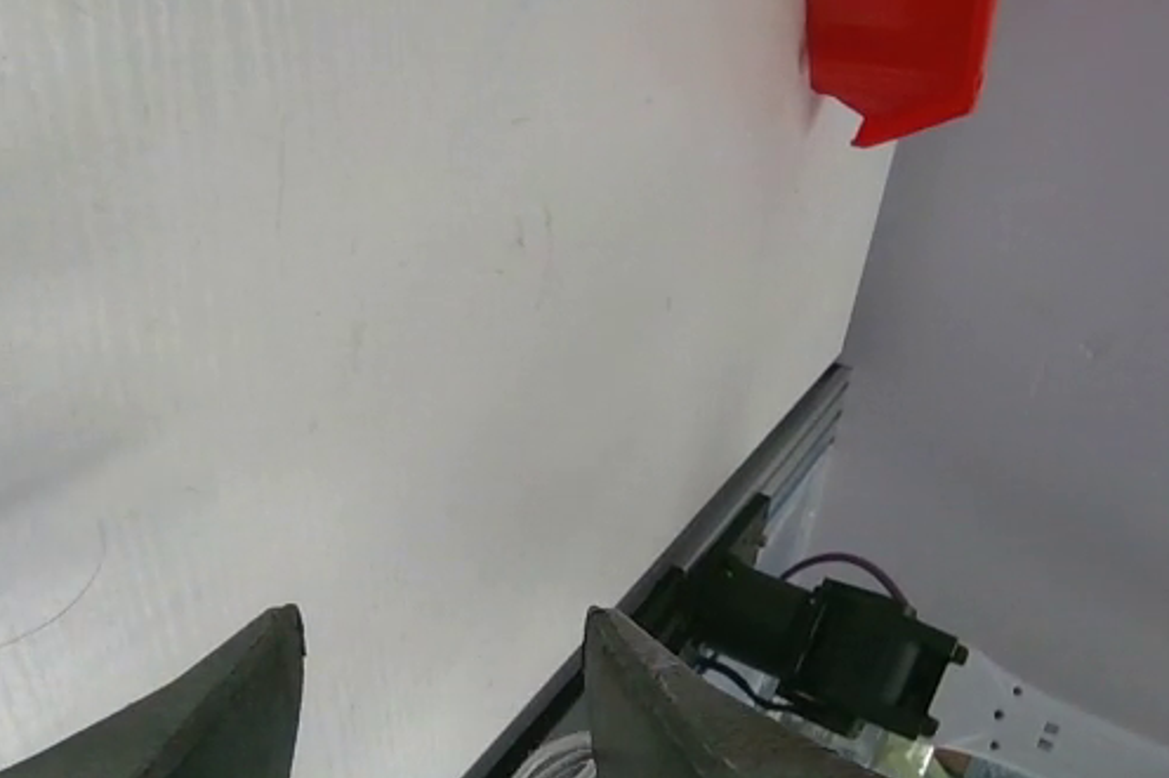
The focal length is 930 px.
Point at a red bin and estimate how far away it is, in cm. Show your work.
Location: (899, 8)
Opposite edges: (809, 42), (988, 42)
Span in the image = 988 - 809 = 179 px
Actual span ~ 7.8 cm
Depth = focal length * actual span / span in the image = 930 * 7.8 / 179 = 40.5 cm
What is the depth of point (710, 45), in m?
0.349
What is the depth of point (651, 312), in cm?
39.4
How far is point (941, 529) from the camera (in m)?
0.830
